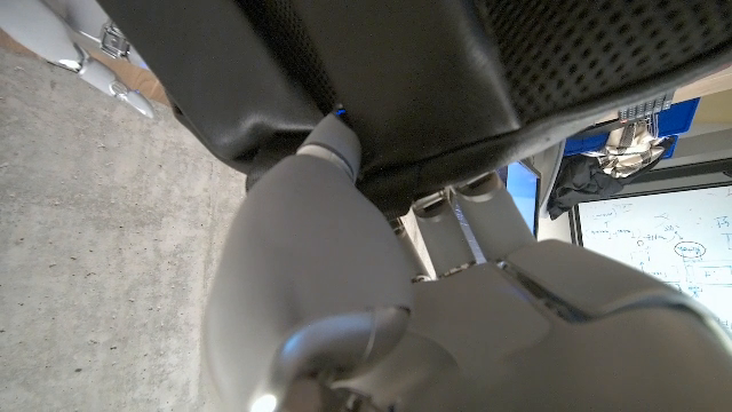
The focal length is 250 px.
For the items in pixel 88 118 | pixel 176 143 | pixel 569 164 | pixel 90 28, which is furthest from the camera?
pixel 569 164

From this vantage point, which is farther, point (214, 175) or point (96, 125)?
point (214, 175)

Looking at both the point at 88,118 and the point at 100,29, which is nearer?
the point at 100,29

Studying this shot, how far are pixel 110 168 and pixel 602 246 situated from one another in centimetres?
211.9

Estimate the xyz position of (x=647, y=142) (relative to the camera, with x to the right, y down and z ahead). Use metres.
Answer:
(1.193, -0.297, 1.077)

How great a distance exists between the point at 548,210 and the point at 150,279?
1.674 m

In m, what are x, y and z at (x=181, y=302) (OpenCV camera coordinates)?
(-0.500, 0.208, 0.680)

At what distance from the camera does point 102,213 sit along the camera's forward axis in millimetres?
582

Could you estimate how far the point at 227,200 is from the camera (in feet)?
2.600

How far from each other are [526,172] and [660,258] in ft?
3.591

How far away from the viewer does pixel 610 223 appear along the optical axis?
141.6 centimetres

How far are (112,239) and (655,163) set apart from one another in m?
2.133

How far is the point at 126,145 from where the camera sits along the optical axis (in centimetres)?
62.4

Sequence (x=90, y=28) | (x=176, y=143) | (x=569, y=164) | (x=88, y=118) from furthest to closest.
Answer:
(x=569, y=164) > (x=176, y=143) > (x=88, y=118) > (x=90, y=28)

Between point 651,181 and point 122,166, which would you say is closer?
point 122,166

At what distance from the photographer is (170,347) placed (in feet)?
2.148

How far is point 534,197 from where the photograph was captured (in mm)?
900

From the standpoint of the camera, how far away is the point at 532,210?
889 mm

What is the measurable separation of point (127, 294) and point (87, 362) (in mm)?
134

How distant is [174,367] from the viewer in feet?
2.157

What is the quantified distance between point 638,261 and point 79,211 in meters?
2.206

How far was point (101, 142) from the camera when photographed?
23.27 inches

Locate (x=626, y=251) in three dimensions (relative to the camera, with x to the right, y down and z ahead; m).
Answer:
(1.391, 0.161, 1.361)
